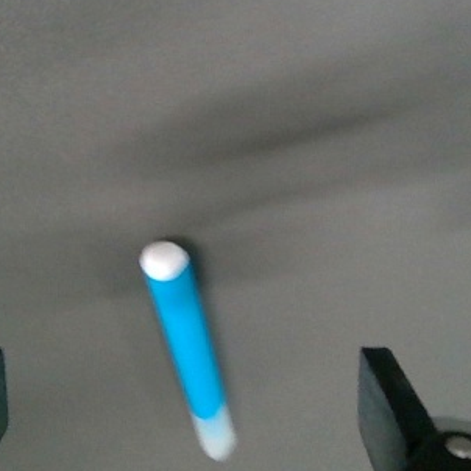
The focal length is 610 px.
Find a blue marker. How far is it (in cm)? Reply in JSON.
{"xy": [166, 264], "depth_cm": 19.9}
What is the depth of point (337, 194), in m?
0.19
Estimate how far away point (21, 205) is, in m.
0.19
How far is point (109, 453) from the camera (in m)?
0.29
